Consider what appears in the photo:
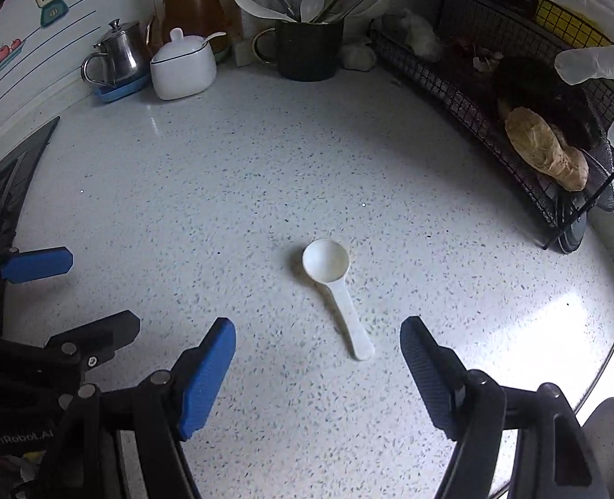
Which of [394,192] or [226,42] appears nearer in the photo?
[394,192]

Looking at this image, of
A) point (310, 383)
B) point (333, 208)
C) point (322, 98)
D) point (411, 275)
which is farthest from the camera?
point (322, 98)

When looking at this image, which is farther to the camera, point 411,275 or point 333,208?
point 333,208

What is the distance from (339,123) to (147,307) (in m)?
0.248

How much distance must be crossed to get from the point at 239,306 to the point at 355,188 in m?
0.131

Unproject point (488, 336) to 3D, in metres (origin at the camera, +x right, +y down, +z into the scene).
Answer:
(0.129, 0.063, 0.162)

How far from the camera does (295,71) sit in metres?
0.309

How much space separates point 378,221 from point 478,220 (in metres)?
0.097

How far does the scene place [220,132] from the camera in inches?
10.37

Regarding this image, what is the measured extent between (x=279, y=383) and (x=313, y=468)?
5.8 cm

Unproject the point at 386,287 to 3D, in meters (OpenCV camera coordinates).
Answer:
(0.054, 0.026, 0.183)

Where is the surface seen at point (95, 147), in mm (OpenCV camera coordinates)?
(-275, -129, 264)

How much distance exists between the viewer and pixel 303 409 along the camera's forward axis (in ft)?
0.473

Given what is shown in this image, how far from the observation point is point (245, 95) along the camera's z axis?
30.2 cm

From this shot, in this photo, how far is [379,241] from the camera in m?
0.200

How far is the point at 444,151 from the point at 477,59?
131 mm

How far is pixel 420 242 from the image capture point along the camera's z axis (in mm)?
200

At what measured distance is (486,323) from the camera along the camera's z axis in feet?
0.548

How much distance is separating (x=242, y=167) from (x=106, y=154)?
0.189 meters

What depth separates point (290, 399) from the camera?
0.147 metres

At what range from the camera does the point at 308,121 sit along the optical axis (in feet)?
0.887

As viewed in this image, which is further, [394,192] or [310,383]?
[394,192]

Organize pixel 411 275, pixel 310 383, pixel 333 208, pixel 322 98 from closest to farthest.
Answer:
pixel 310 383 → pixel 411 275 → pixel 333 208 → pixel 322 98
